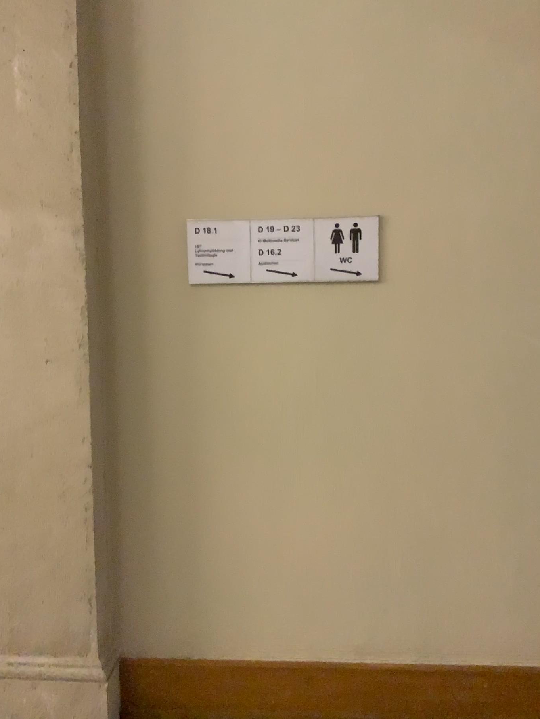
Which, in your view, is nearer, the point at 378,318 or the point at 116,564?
the point at 378,318

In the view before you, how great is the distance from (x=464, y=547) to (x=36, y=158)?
189cm

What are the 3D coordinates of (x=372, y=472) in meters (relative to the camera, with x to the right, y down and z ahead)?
(0.35, 0.38, 2.15)

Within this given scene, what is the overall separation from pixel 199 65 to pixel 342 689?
216 centimetres

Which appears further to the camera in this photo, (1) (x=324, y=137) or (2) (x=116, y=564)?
(2) (x=116, y=564)

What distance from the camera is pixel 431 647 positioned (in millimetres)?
2194

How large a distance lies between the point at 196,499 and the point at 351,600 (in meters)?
0.64

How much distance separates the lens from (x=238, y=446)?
85.5 inches

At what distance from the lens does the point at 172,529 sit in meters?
2.22

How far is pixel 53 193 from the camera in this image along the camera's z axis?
77.9 inches

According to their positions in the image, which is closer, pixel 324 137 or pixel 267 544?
pixel 324 137

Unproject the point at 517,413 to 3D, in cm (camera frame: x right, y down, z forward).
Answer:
(82, 18, 209)

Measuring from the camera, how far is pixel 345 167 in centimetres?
205

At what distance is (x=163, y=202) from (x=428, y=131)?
0.89 metres

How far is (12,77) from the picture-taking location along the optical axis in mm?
1955

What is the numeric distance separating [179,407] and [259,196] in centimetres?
76

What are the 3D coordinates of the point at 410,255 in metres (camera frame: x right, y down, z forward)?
(0.46, -0.34, 2.06)

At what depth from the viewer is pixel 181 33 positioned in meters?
2.03

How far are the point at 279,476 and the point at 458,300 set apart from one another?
838mm

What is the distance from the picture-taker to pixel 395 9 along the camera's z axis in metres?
1.98

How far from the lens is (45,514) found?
6.89 feet
